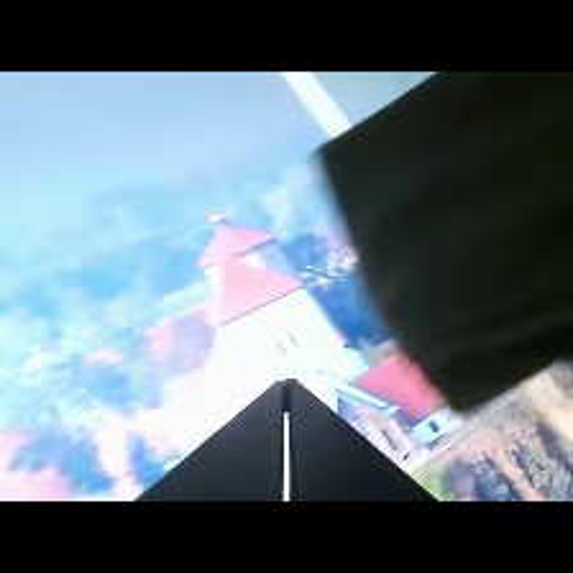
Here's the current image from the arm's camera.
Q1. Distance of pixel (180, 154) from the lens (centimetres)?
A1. about 61.5 centimetres

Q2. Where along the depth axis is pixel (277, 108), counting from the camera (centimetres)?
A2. about 67.4 centimetres

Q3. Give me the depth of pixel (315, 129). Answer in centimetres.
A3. about 67.0 centimetres

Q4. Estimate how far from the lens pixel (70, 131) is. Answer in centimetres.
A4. about 60.1 centimetres

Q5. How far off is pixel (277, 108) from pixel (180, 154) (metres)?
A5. about 0.131 metres

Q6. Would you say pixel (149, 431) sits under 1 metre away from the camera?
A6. yes

